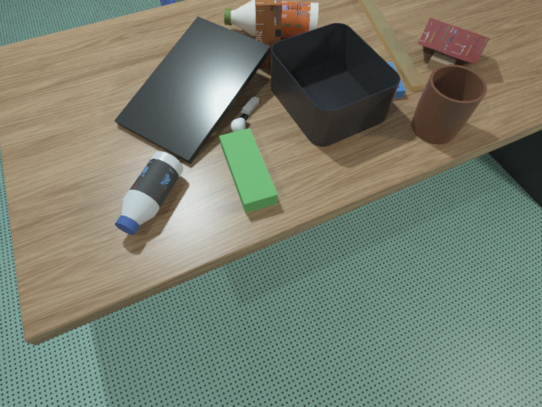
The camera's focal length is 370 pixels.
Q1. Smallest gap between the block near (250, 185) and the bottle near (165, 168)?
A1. ~0.07 meters

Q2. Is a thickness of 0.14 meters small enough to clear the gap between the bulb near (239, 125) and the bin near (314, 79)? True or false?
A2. False

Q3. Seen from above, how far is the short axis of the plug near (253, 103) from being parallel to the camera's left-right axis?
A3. ~31 degrees

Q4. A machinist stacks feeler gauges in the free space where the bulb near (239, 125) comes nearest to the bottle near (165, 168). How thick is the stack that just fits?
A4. ~0.11 meters

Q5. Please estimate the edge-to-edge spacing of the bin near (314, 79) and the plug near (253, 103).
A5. ~0.03 meters

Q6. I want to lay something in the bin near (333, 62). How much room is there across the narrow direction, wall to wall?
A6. ~0.15 meters

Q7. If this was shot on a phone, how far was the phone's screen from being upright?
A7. ~59 degrees

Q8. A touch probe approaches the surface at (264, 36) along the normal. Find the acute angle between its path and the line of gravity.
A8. ~90 degrees

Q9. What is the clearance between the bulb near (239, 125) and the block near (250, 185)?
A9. ~0.01 meters

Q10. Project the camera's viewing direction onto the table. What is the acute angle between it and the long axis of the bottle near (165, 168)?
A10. ~20 degrees

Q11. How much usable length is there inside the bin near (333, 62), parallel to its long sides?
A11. ~0.18 meters

